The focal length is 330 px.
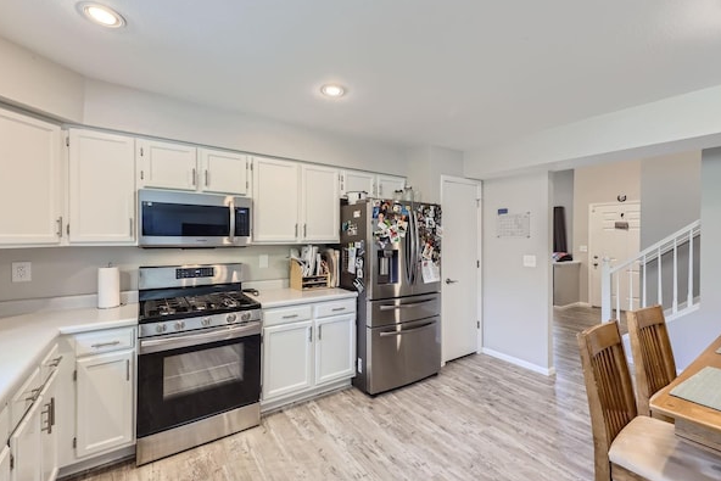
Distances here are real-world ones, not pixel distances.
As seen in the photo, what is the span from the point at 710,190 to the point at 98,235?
5080 millimetres

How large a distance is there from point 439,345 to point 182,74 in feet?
10.4

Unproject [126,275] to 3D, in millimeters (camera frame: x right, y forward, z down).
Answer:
(-1777, 2449, 269)

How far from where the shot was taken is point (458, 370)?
3.56 m

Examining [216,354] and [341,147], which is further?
[341,147]

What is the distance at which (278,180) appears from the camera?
2.95 metres

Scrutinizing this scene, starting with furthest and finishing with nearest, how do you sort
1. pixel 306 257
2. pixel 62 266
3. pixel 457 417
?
pixel 306 257
pixel 457 417
pixel 62 266

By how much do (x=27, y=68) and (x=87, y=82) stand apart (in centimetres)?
33

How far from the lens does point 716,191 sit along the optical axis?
3.08m

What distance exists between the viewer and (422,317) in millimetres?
3242

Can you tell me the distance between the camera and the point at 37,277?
216 centimetres

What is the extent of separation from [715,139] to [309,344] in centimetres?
330

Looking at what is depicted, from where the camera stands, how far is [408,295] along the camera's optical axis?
10.3ft

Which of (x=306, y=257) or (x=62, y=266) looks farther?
(x=306, y=257)

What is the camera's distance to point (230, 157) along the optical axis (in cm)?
271

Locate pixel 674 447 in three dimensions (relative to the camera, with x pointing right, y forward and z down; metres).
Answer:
(1.23, 1.31, 0.82)

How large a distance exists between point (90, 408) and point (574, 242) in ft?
26.4

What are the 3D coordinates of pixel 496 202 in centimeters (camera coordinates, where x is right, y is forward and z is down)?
(159, 391, -44)

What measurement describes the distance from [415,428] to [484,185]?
9.22 feet

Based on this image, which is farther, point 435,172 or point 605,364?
point 435,172

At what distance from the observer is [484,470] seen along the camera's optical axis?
80.8 inches

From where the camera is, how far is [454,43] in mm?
1766

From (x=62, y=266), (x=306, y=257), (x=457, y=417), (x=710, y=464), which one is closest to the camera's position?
(x=710, y=464)
